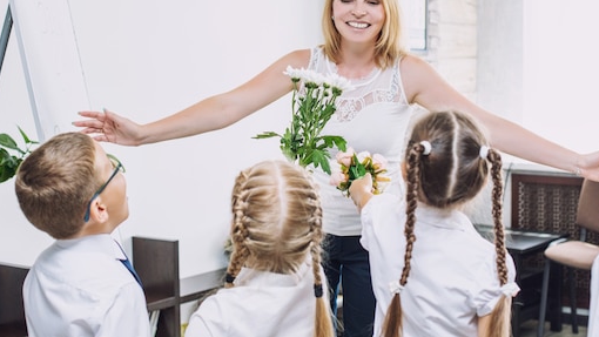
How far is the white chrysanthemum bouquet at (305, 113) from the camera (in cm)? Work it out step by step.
Edges: (334, 75), (293, 161)
True size ≈ 24.8 cm
Apparent size = √((334 - 293)² + (161 - 75)²) = 95 px
Focal length ≈ 950 px
Distance from the camera = focal length × true size / apparent size = 950 × 24.8 / 95 = 248.0 cm
